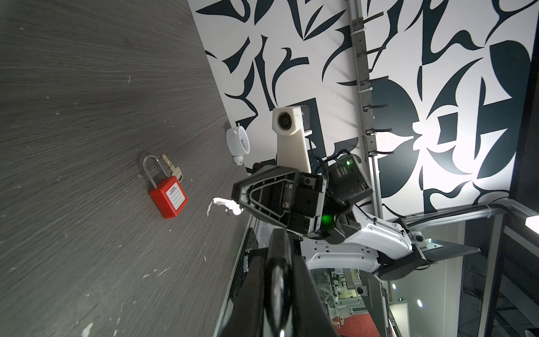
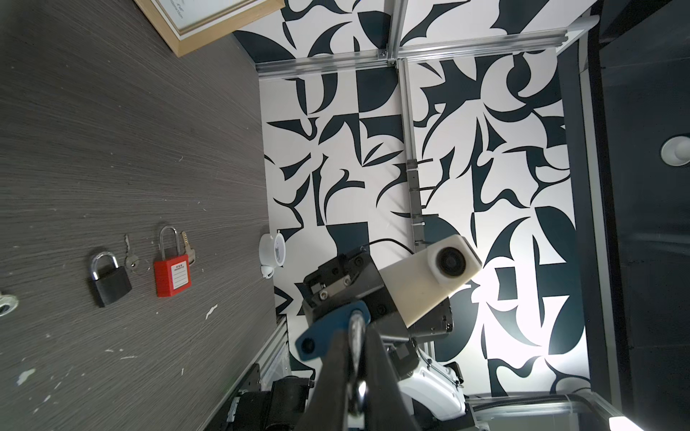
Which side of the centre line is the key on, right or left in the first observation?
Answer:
Left.
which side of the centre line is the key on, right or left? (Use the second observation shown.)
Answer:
Left.
